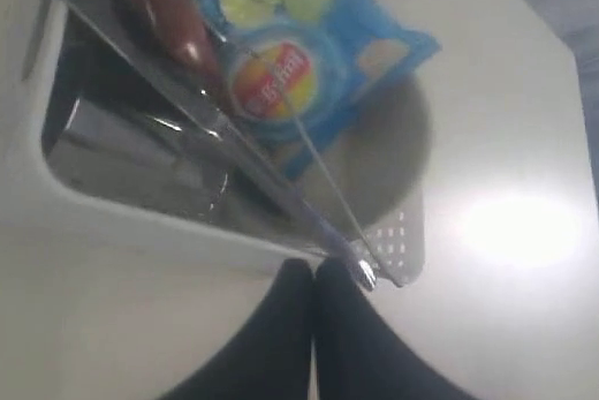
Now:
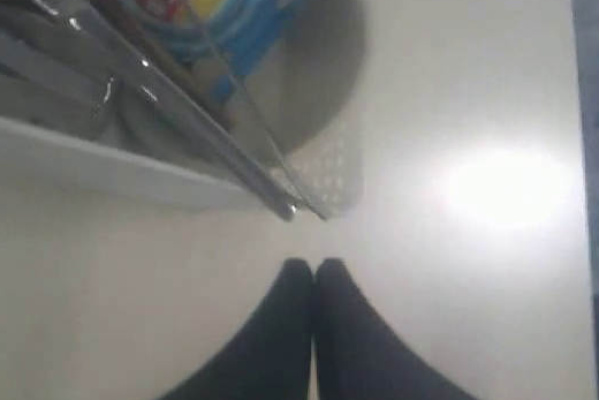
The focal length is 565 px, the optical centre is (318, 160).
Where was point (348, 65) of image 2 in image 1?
[412, 150]
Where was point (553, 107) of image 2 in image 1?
[567, 163]
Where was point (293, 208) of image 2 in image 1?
[373, 276]
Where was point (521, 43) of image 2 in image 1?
[534, 104]
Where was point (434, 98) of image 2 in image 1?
[461, 160]
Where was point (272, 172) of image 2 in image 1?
[356, 245]
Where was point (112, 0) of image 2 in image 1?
[231, 108]
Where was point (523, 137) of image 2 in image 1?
[542, 193]
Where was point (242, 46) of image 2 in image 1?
[320, 134]
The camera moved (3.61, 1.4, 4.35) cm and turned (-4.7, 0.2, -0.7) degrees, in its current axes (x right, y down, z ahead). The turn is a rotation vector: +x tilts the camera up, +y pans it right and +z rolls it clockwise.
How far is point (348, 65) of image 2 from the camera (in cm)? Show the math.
Same point in image 1: (412, 150)
Lens distortion: small
Without the rotation = (412, 150) rotated by (4.7, -0.2, 0.7) degrees = (411, 105)
Shift in x = 411 - 348 = 63 px
Pixels from centre = 411 - 318 = 93 px
Depth = (focal length * move right - pixels from centre * move ahead) / shift = (565 * 3.61 - 93 * 4.35) / 63 = (2039.65 - 404.55) / 63 = 1635.1 / 63 = 26.0 cm
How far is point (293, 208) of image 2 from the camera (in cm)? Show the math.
Same point in image 1: (373, 276)
Lens distortion: small
Without the rotation = (373, 276) rotated by (4.7, -0.2, 0.7) degrees = (369, 229)
Shift in x = 369 - 293 = 76 px
Pixels from centre = 369 - 318 = 51 px
Depth = (focal length * move right - pixels from centre * move ahead) / shift = (565 * 3.61 - 51 * 4.35) / 76 = (2039.65 - 221.85) / 76 = 1817.8 / 76 = 23.9 cm
